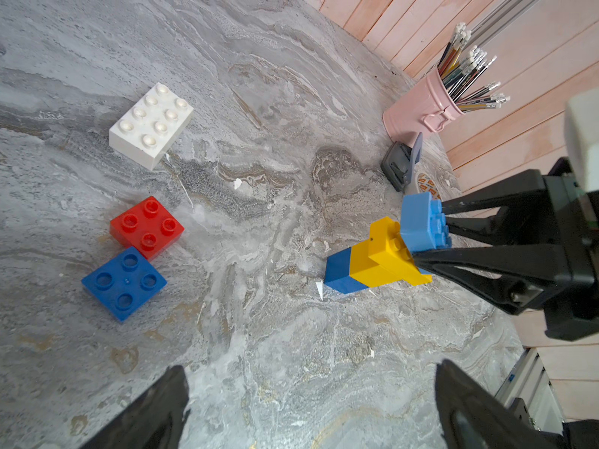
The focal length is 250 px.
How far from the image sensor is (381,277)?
0.223m

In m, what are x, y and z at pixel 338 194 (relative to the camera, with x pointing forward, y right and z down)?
(0.333, 0.053, -0.036)

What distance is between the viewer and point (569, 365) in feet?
1.705

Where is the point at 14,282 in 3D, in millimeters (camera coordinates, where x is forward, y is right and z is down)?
(147, -157, 30)

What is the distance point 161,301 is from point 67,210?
0.081m

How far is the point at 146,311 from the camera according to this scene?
0.175 m

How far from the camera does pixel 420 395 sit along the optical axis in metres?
0.293

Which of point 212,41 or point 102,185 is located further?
point 212,41

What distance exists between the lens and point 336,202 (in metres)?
0.323

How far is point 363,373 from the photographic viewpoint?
257mm

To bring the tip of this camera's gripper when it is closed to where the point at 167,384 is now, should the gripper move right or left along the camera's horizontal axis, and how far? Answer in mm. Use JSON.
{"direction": "left", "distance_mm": 48}

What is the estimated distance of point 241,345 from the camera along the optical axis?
0.201 metres

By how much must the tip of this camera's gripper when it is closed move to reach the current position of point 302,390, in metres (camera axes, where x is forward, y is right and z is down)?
(0.121, -0.002, 0.082)

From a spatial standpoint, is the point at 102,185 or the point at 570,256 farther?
the point at 102,185

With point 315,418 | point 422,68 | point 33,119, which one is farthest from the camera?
point 422,68

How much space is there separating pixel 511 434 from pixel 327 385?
7.76 inches

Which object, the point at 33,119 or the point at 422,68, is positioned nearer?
the point at 33,119

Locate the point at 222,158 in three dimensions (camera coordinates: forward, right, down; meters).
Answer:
(0.250, -0.074, -0.060)

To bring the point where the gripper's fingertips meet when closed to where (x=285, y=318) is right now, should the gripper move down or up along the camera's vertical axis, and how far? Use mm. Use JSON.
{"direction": "down", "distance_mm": 28}

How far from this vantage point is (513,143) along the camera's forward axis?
582mm

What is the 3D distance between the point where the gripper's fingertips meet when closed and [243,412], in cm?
12.8

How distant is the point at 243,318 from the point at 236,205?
96 mm

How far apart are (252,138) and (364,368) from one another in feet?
0.855

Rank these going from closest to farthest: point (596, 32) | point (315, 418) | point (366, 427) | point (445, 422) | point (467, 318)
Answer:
point (445, 422) → point (315, 418) → point (366, 427) → point (467, 318) → point (596, 32)

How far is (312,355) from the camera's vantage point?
0.759 ft

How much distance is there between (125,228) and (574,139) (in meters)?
0.245

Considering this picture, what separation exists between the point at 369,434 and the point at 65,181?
1.042ft
